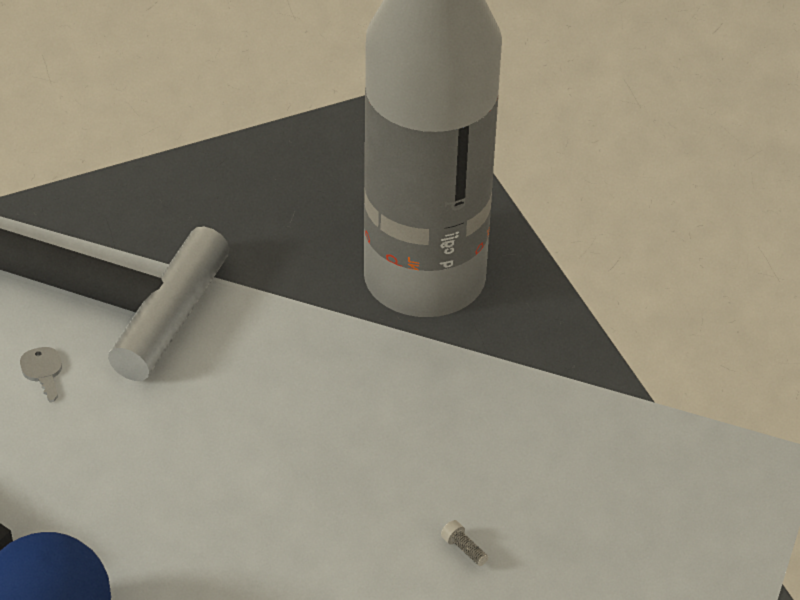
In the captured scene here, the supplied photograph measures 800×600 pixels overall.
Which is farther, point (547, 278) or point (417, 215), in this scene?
point (547, 278)

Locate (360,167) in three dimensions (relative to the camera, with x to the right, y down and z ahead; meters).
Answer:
(-0.026, -0.086, 1.371)

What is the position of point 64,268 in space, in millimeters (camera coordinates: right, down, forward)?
(-203, -19, 1269)

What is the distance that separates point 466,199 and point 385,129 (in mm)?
69

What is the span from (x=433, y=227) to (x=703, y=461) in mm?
206

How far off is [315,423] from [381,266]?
4.31 inches

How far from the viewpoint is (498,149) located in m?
2.74

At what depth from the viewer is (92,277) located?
4.147 ft

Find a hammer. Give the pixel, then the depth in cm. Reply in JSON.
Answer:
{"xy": [126, 289], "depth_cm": 125.8}

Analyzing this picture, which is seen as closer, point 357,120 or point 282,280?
point 282,280

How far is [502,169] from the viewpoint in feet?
8.91

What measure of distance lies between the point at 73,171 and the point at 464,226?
1.54 m

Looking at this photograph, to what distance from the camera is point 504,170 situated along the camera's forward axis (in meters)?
2.72

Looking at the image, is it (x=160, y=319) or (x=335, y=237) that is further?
(x=335, y=237)

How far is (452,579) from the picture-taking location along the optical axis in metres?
1.14

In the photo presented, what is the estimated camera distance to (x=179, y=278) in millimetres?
1260

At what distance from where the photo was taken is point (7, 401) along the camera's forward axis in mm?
1225

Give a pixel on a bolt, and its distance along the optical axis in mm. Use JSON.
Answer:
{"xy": [463, 542], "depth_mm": 1148}

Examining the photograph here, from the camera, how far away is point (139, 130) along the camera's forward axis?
2.76 meters
